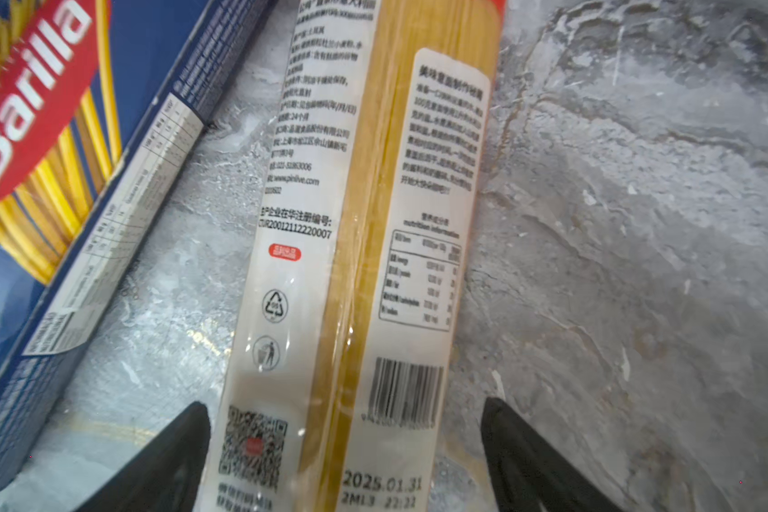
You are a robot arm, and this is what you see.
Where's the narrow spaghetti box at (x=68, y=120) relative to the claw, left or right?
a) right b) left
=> b) left
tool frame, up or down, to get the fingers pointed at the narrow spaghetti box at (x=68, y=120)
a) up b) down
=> a) up
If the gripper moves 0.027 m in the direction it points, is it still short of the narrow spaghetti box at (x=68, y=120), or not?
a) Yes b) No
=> a) Yes
